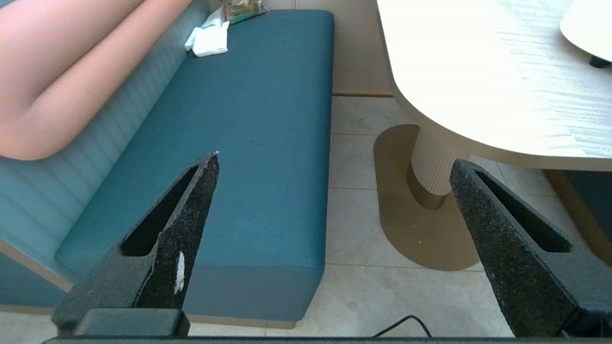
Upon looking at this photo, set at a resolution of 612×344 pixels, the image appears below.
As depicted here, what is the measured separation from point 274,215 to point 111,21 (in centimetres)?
55.1

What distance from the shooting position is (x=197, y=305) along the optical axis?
2.435ft

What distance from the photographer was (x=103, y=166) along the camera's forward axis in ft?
2.339

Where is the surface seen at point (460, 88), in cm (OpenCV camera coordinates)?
(20.6, -11.7, 41.5)

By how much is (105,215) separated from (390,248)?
0.808 m

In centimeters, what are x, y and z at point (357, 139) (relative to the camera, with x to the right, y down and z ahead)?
(22.7, -15.9, 137.9)

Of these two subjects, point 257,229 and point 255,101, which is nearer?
point 257,229

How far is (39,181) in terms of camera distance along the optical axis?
1.853 ft

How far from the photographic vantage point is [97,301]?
69 mm

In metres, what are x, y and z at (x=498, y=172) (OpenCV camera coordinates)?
(0.788, -0.012, 1.268)

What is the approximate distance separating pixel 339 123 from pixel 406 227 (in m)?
0.599

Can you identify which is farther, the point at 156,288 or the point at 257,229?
the point at 257,229

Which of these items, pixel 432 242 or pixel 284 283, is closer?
pixel 284 283

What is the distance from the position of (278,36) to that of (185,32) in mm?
325

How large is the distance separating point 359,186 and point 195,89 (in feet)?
2.200

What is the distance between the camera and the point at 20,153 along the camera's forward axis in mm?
516

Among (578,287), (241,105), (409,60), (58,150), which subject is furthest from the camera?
(241,105)

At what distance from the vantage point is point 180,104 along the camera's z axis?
878mm

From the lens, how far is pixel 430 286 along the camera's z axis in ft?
3.089

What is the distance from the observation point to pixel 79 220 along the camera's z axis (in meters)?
0.636

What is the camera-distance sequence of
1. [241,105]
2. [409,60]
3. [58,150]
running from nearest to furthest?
1. [409,60]
2. [58,150]
3. [241,105]

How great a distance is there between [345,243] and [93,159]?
745mm

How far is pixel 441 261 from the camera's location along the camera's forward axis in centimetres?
98.5
